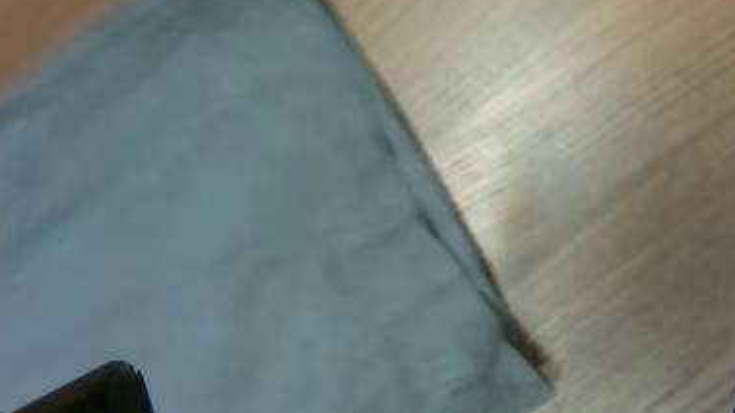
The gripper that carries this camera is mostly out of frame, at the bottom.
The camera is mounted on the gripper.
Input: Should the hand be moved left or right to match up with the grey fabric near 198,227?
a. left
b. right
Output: a.
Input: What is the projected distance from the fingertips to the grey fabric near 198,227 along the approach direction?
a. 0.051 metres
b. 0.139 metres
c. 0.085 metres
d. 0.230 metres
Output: d.
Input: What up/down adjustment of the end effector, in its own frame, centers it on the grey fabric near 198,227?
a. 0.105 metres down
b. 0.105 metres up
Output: a.
